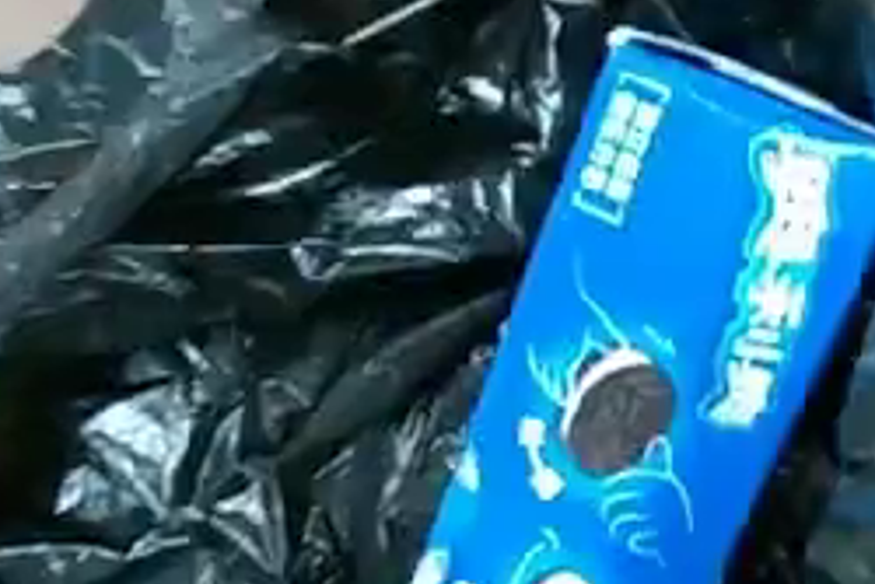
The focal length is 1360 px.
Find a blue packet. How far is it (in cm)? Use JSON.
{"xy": [726, 204], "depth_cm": 22.0}
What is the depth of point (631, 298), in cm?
23.0
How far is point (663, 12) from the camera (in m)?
0.242
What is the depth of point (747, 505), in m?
0.232
